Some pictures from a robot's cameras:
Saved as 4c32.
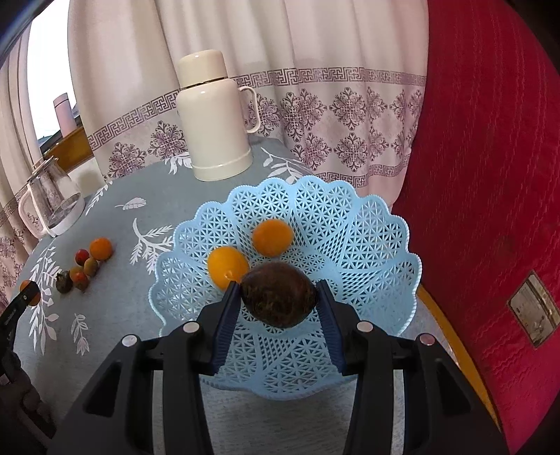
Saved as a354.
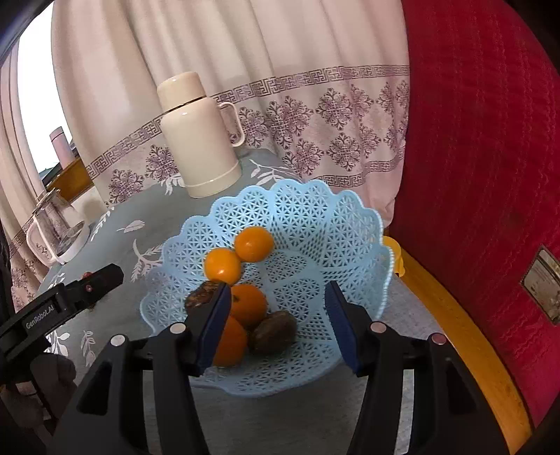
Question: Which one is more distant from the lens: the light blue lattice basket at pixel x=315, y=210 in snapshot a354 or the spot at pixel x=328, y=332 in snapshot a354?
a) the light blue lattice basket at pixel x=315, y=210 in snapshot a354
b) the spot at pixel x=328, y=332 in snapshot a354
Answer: a

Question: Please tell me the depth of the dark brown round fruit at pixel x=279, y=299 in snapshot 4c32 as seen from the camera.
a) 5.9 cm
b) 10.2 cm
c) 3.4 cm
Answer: b

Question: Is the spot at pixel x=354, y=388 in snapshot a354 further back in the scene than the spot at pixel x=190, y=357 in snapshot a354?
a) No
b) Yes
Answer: b

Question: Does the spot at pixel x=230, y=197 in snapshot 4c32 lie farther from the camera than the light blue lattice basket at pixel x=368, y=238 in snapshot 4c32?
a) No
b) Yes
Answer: b

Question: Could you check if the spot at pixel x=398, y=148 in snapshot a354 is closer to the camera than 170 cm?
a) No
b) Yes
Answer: b

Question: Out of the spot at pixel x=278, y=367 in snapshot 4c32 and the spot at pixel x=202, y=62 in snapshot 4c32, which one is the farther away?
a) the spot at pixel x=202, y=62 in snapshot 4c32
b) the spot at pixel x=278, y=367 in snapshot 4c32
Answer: a

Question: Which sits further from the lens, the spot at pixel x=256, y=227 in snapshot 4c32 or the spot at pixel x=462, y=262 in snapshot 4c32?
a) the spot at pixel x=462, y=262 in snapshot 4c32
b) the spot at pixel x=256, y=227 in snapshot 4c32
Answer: a

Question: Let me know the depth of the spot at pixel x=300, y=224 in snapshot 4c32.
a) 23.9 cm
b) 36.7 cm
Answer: a

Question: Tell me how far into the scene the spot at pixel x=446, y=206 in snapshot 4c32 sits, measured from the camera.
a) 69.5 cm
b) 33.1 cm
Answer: a

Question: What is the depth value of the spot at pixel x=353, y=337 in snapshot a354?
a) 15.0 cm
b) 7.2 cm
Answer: b

